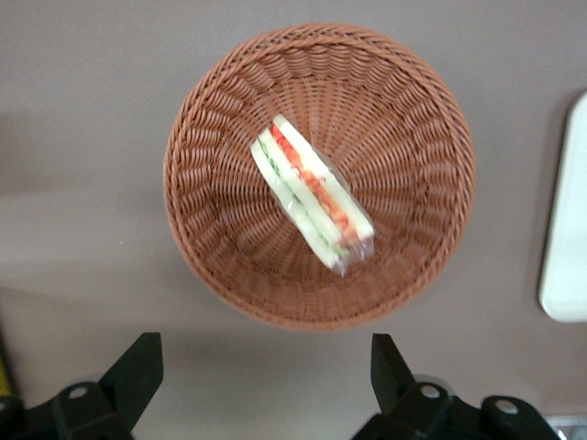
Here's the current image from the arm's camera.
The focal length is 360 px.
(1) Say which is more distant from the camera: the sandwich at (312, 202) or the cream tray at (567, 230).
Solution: The cream tray, I'd say.
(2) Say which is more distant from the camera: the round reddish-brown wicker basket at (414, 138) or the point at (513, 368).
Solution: The point at (513, 368), I'd say.
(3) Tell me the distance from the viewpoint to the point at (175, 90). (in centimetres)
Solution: That's 36.1 cm.
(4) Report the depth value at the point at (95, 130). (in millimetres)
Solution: Roughly 371 mm from the viewpoint.
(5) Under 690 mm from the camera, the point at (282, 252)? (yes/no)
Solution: Yes.
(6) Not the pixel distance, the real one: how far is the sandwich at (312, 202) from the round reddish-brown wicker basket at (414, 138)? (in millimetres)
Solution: About 143 mm.
